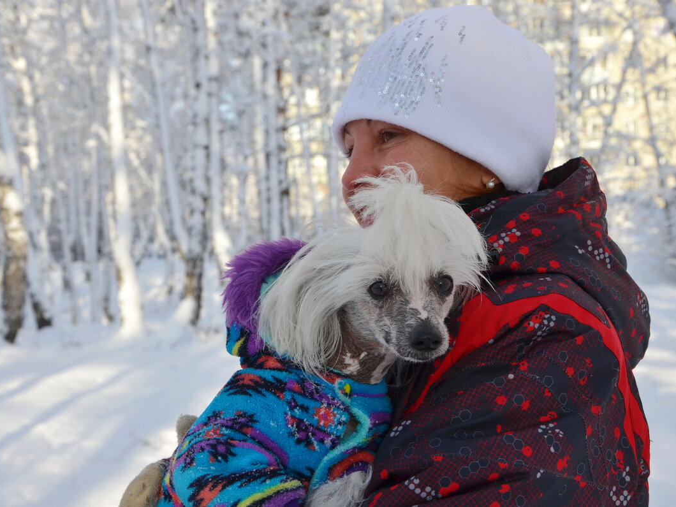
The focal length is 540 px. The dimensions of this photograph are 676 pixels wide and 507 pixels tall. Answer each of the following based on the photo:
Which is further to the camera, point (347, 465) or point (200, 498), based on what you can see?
point (347, 465)

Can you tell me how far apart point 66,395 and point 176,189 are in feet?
26.4

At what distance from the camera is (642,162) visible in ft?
60.4

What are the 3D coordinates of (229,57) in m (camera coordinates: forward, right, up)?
(18.45, -3.66, 6.66)

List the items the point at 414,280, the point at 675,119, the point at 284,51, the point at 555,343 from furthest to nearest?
the point at 675,119
the point at 284,51
the point at 414,280
the point at 555,343

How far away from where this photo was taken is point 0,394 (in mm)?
6040

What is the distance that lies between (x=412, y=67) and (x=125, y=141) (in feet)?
32.4

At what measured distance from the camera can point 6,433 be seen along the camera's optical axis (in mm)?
4628

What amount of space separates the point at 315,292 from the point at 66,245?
2074cm

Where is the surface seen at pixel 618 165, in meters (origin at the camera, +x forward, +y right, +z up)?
(16.37, 8.54, 2.68)

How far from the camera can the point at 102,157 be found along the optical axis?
60.3 ft

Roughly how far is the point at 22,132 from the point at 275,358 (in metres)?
18.9

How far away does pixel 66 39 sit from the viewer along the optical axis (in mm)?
17842

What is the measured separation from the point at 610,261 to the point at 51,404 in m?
5.76

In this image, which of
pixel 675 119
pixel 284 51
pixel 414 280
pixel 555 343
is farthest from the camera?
pixel 675 119

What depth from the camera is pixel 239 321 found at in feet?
4.41

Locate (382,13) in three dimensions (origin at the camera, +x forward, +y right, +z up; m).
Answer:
(9.28, 0.77, 4.12)

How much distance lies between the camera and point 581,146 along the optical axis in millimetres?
16595

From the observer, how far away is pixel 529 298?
1.09 meters

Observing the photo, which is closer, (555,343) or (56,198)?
(555,343)

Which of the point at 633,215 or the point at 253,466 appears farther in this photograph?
the point at 633,215

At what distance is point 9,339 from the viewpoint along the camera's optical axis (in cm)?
993

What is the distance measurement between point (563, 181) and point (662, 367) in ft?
20.4
